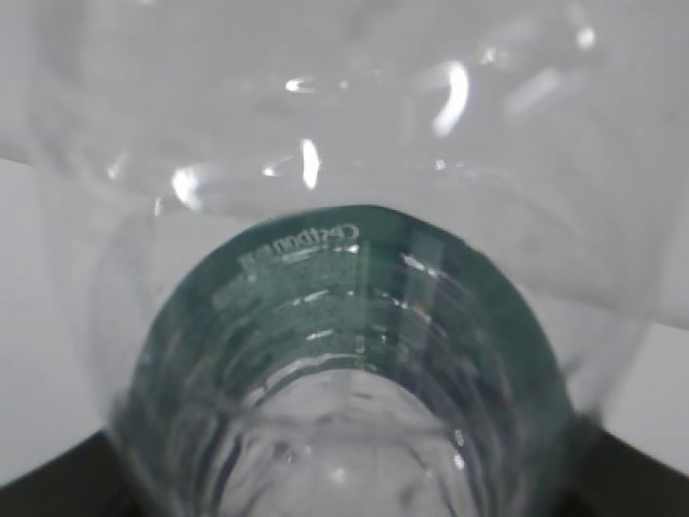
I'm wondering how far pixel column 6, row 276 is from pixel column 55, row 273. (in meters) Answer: Roughly 0.03 m in a straight line.
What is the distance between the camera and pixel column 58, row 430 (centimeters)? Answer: About 29 cm from the camera.
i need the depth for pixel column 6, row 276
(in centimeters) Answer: It's 36 cm away.
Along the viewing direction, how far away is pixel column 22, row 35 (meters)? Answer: Around 0.39 m.
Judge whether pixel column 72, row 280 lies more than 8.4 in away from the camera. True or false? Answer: True
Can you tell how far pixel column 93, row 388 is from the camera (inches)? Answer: 12 in from the camera.
